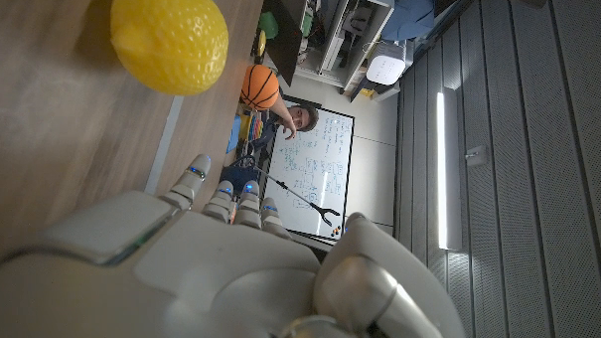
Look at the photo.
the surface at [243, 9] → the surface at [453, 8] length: 2.52 metres
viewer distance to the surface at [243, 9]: 0.40 metres
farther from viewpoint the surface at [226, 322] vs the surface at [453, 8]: the surface at [453, 8]
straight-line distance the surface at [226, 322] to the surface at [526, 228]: 1.80 metres
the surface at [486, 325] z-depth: 1.37 metres
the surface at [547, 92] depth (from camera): 1.31 metres
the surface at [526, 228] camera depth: 1.27 metres
